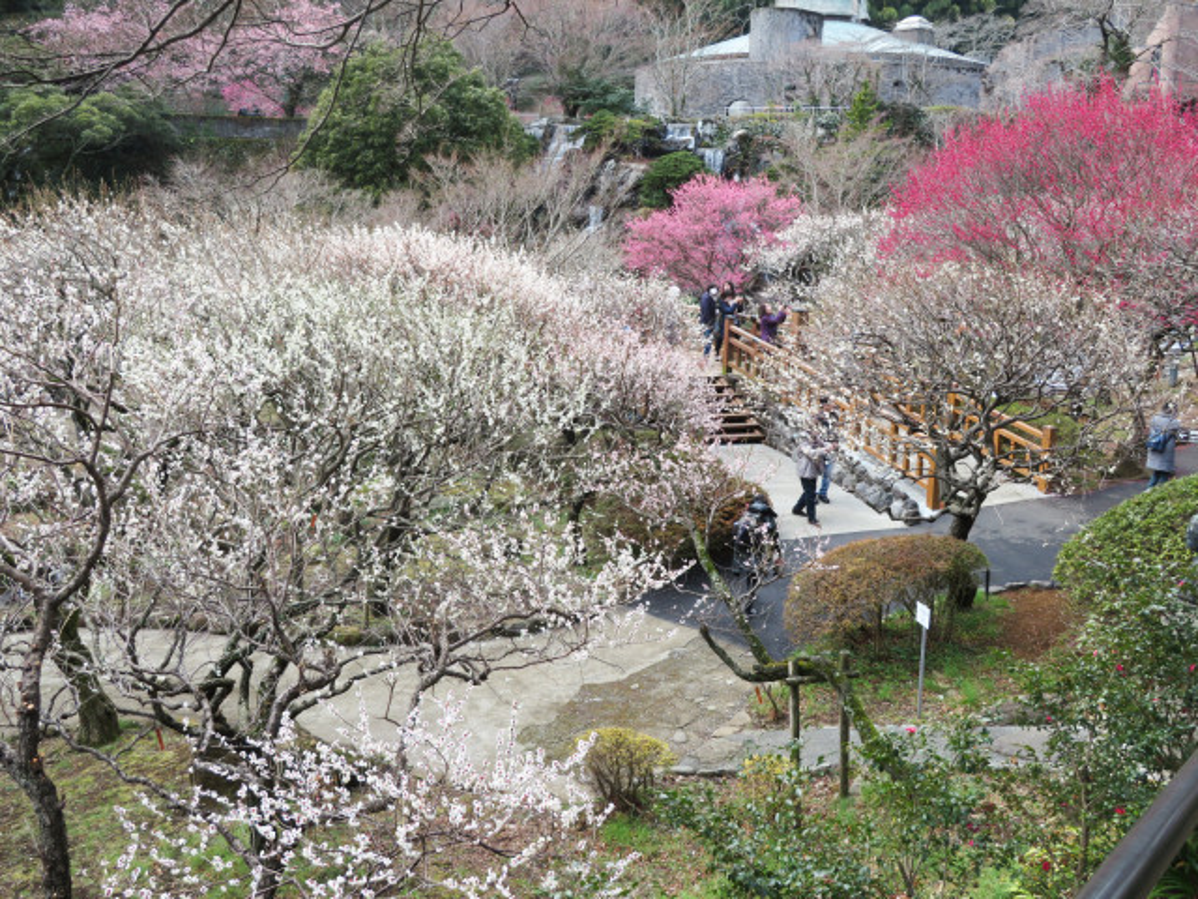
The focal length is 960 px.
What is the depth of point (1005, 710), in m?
8.176
